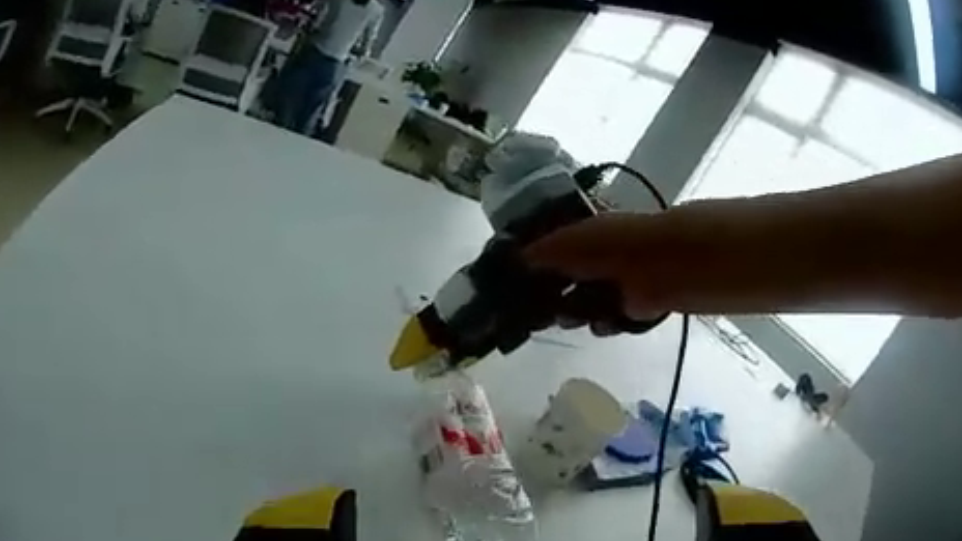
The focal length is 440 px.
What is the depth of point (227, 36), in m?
1.505
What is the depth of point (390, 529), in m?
0.233
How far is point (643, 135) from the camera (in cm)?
327.7
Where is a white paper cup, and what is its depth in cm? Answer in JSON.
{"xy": [581, 419], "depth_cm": 33.0}
